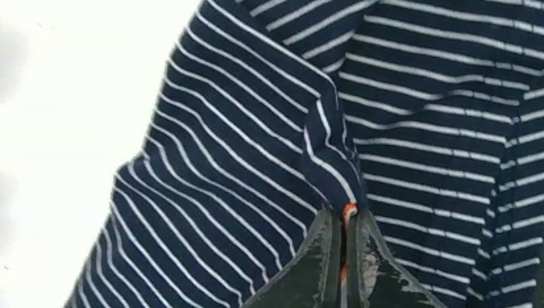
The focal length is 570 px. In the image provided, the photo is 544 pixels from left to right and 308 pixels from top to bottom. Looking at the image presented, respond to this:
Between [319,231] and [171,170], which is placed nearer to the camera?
[319,231]

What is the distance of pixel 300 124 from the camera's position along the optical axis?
0.170 m

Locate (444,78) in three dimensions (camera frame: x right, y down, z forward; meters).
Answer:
(0.051, -0.022, 0.161)

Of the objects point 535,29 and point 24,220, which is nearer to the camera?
point 535,29

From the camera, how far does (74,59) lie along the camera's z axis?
227mm

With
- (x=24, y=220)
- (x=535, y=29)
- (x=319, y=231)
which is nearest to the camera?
(x=319, y=231)

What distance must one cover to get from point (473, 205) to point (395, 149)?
2.9 centimetres

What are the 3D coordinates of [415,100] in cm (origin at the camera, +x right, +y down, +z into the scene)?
(4.3, -1.6, 16.5)

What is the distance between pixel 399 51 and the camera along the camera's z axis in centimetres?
16.4

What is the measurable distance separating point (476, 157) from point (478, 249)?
0.027m

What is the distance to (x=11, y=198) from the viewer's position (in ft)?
0.828

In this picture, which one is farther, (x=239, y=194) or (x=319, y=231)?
(x=239, y=194)

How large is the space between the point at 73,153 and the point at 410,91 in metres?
0.137

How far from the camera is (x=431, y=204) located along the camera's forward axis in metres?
0.165

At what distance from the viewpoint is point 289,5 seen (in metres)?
0.172

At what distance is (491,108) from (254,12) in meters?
0.078

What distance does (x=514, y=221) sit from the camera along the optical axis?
6.36 inches

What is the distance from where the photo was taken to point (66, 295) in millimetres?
246

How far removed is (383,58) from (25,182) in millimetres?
160

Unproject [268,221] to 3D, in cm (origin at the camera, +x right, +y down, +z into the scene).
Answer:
(-0.1, 2.1, 17.9)

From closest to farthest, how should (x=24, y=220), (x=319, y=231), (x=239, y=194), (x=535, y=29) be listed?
(x=319, y=231), (x=535, y=29), (x=239, y=194), (x=24, y=220)

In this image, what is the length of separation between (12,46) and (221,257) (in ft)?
0.412

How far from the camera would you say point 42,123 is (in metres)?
0.238
